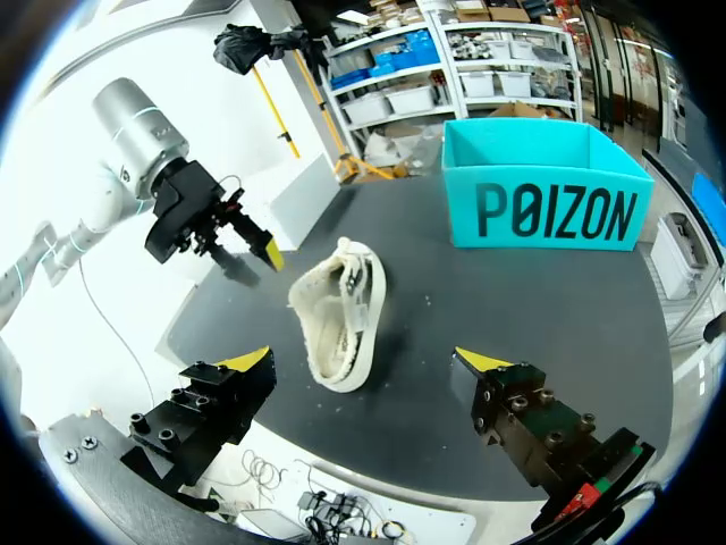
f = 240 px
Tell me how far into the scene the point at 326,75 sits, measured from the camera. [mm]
Depth: 1794 mm.
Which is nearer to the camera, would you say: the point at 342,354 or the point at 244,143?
That's the point at 342,354.
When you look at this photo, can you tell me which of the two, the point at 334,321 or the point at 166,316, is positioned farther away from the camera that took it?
The point at 166,316 is further away.
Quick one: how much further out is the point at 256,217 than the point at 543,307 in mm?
My estimate is 260 mm.
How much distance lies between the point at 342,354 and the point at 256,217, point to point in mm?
I get 401 mm.
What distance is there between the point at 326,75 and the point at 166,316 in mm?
~2436 mm
